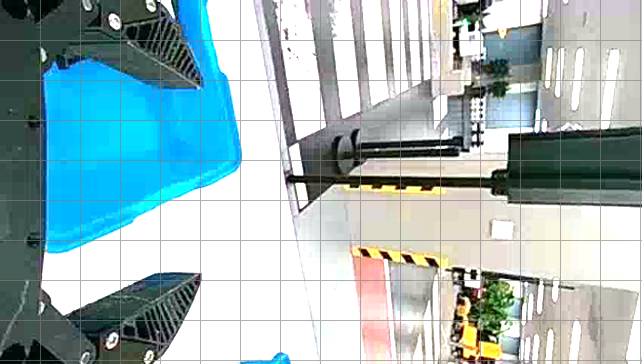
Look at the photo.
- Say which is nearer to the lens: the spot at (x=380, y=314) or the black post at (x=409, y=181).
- the black post at (x=409, y=181)
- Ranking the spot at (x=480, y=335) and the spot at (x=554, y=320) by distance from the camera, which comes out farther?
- The spot at (x=480, y=335) is further.
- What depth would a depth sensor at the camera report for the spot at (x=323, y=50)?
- Its depth is about 2.36m.
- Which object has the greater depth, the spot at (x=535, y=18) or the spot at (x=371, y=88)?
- The spot at (x=535, y=18) is the farther one.
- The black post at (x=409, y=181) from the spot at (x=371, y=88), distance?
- Straight line: 1.87m.
